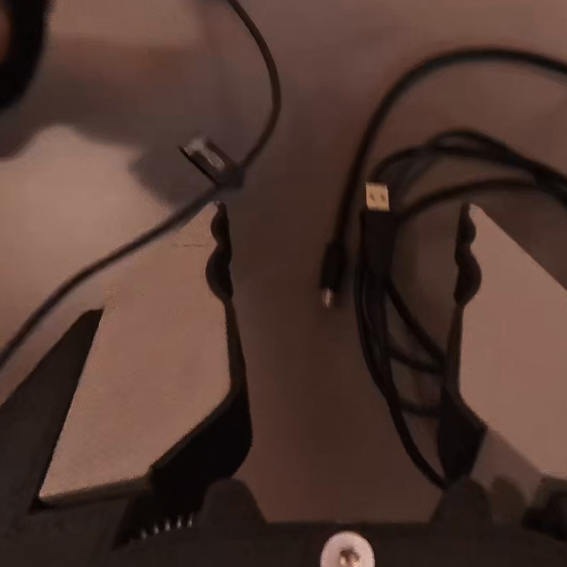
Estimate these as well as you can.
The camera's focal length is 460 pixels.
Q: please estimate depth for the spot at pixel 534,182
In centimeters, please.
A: 21.5
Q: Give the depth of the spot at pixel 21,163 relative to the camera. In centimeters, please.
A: 27.1
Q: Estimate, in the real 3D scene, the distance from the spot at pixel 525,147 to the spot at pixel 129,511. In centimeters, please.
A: 23.7
